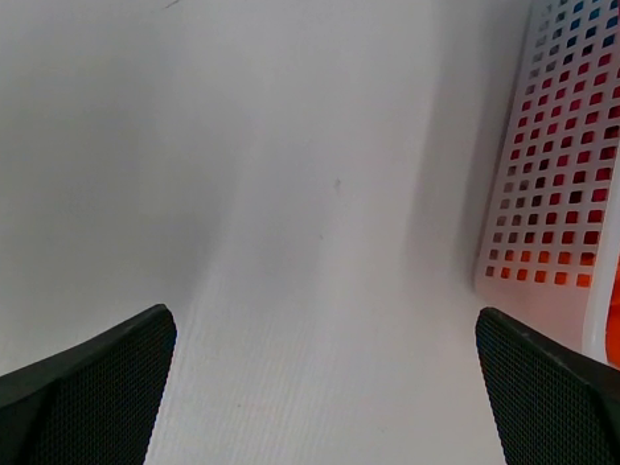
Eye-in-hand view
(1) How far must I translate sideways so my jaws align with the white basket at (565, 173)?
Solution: 12.3 centimetres right to line up with the white basket.
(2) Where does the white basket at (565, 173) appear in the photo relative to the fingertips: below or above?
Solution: The white basket at (565, 173) appears above the fingertips in the photo.
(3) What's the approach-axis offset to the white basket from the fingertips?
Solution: That'd be 12.2 centimetres.
